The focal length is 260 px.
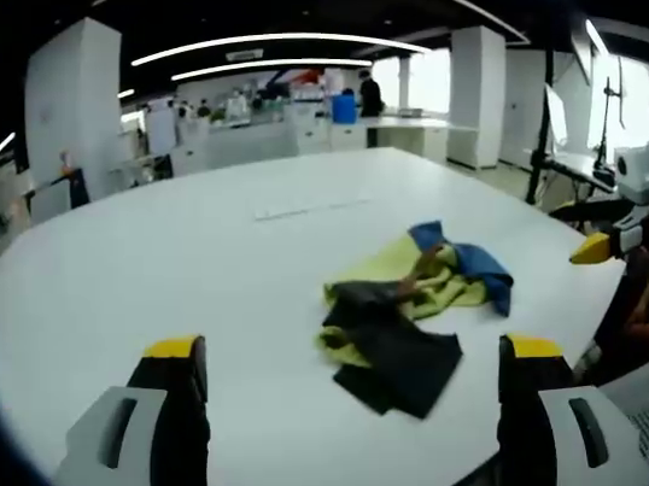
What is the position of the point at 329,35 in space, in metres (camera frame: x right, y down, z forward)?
(-0.015, -4.259, 4.024)

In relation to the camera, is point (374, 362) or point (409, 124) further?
point (409, 124)

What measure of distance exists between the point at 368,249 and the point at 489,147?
14.616 feet

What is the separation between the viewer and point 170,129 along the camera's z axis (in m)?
1.879

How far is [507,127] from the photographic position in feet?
11.847

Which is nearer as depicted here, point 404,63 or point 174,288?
point 174,288

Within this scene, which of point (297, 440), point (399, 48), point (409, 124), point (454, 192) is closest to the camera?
point (297, 440)

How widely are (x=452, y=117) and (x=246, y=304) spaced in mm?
4881

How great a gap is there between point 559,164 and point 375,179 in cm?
61.3

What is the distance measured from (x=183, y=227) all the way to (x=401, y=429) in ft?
1.963

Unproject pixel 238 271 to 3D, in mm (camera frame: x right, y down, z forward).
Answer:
(-143, 48, 407)

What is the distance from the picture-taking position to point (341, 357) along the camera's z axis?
248mm

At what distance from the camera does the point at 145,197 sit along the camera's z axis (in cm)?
82.0

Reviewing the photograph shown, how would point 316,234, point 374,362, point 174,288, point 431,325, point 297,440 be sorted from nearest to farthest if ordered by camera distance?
point 297,440
point 374,362
point 431,325
point 174,288
point 316,234

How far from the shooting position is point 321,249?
455 millimetres

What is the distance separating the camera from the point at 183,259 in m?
0.443

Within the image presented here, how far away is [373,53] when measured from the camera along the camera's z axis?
5445mm

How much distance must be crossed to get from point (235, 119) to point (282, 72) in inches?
77.42

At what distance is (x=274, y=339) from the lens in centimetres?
28.9

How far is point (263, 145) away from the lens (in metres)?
1.120

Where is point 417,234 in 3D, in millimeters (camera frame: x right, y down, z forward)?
(152, -13, 399)

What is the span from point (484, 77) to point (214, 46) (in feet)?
17.765

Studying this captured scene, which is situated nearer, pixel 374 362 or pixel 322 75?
pixel 374 362
